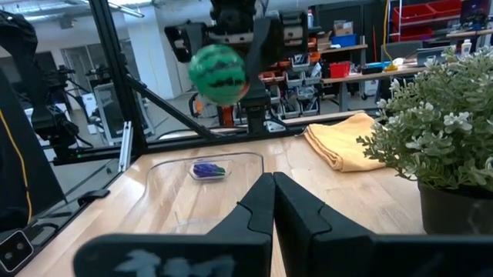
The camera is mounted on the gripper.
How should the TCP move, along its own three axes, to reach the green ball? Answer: 4.1 cm left, 3.3 cm up and 15.1 cm forward.
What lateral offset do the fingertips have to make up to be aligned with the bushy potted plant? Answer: Just about 15.8 cm right.
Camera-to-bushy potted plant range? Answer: That's 22.9 cm.
